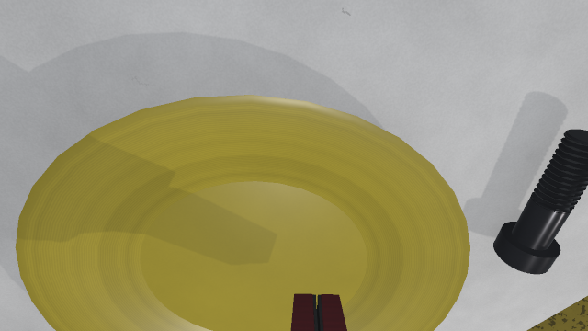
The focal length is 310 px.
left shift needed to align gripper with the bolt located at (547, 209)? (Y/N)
N
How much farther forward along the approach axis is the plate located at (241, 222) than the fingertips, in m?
Around 0.017 m
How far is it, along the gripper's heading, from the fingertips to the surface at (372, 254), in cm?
Around 2.4 cm
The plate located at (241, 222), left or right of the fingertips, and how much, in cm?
Left by 3.6 cm
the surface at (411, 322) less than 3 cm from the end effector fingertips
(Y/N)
N
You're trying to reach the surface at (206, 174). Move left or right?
Left
